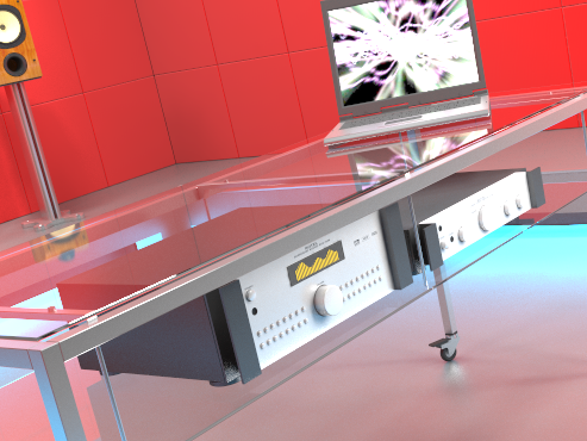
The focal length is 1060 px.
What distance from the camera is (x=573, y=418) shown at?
7.42 feet

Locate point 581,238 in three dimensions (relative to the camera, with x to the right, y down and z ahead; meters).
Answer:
(1.01, 0.06, 3.65)

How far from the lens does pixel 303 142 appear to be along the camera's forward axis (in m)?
2.34

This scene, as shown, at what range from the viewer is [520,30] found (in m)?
4.45

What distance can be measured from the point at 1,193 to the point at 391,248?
382 centimetres

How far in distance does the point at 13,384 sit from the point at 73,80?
3.98 metres

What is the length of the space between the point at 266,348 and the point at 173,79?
4.50 m

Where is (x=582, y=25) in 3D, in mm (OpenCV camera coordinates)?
(1175, -791, 4267)

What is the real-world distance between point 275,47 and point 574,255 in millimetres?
2344

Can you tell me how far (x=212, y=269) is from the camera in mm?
1394

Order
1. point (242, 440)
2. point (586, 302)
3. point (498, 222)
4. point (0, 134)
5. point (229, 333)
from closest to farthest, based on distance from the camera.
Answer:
1. point (229, 333)
2. point (498, 222)
3. point (242, 440)
4. point (586, 302)
5. point (0, 134)

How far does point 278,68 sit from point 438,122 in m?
3.34

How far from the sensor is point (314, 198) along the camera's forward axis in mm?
1652

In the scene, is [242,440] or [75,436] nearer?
[75,436]

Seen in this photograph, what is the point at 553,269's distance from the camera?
337 cm

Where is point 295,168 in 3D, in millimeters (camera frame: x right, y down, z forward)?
(5, -96, 1992)

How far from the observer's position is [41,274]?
1.53m

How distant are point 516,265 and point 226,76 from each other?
2.53 m

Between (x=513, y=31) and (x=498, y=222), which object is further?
(x=513, y=31)

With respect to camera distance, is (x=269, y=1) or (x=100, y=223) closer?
(x=100, y=223)

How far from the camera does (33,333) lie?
3.98 ft

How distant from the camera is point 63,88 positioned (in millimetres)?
5521

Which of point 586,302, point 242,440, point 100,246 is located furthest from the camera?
point 586,302
